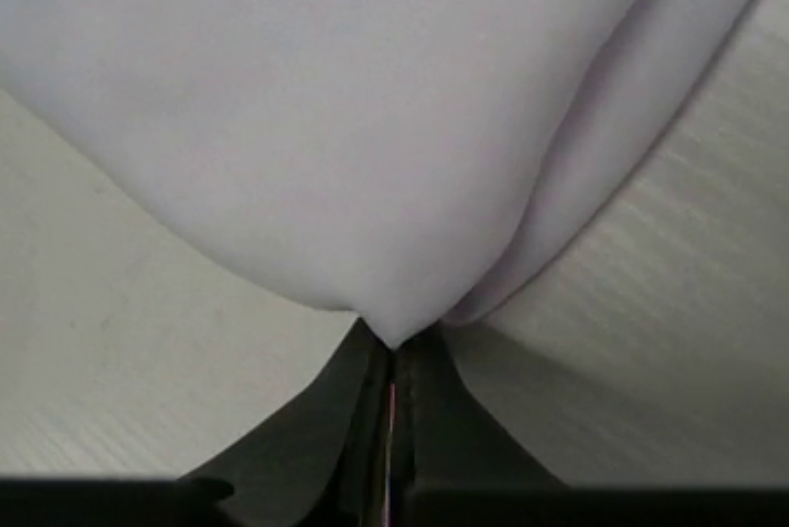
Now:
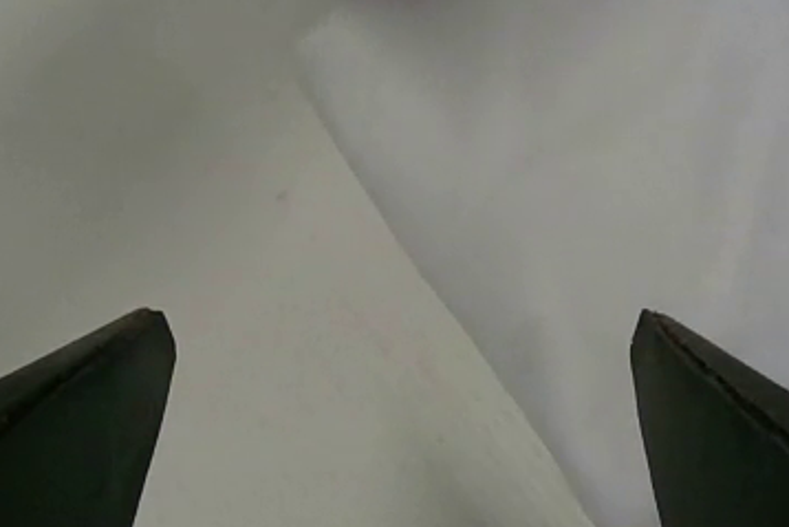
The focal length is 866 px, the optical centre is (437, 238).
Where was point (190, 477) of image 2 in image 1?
out of view
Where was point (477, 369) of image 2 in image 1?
out of view
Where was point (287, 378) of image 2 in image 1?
out of view
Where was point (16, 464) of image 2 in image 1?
on the gripper
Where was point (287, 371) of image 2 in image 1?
out of view
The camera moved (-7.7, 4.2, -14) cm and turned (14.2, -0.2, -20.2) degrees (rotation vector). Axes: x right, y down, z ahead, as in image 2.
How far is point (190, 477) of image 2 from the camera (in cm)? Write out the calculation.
Match in image 1: out of view, so can't triangulate
Estimated depth ≈ 35.3 cm
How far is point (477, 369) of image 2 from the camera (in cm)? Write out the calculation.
Match in image 1: out of view, so can't triangulate
Estimated depth ≈ 30.0 cm
